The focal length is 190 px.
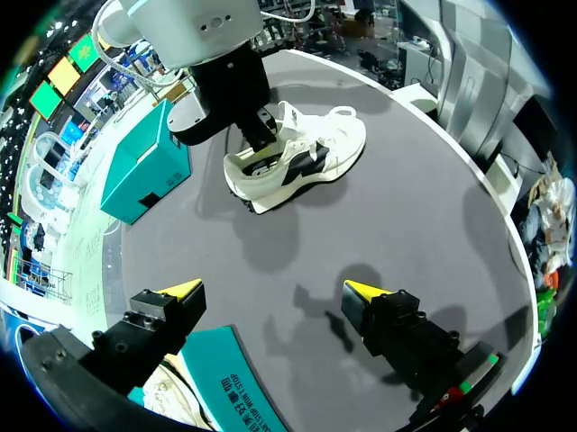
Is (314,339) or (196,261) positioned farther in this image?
(196,261)

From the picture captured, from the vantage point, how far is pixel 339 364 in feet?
0.732

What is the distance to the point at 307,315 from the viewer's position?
0.273 m

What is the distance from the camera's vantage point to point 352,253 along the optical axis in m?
0.294

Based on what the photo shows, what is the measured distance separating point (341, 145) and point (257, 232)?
0.736 ft

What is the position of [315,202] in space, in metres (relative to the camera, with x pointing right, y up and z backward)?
(0.064, 0.023, -0.348)

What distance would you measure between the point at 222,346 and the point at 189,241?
0.239 meters

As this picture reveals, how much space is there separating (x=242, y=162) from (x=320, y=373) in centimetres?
39.0

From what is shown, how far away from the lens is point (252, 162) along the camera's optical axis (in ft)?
1.134

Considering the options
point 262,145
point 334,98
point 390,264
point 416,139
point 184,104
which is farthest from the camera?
point 334,98

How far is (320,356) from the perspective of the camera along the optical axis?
0.238 metres

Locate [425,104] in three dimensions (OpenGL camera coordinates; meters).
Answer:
(0.727, 0.556, -0.634)

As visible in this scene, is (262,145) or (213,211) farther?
(213,211)

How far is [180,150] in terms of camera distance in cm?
48.4

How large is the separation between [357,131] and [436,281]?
0.308 meters

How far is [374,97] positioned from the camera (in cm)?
42.3

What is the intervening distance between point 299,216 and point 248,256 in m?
0.120

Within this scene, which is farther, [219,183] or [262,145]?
[219,183]

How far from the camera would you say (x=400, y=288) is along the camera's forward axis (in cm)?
24.5

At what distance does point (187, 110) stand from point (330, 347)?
37.9cm

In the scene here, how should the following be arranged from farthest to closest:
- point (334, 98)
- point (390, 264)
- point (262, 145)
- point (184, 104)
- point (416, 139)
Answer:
point (334, 98) → point (416, 139) → point (390, 264) → point (262, 145) → point (184, 104)

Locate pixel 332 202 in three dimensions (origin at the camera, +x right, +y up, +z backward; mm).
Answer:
(93, 21, -338)

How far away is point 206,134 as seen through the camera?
17.4cm
